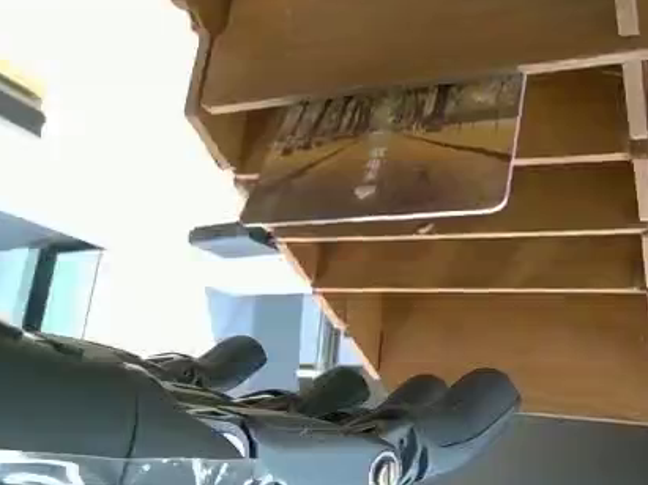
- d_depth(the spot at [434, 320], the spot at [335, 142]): 10.4 cm.
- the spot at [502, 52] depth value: 12.7 cm.
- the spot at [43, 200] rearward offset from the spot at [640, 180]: 40.4 cm.
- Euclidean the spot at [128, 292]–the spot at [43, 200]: 326.7 cm.
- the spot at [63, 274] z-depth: 366.0 cm.
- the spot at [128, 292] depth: 369.2 cm.
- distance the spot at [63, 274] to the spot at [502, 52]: 380.7 cm.
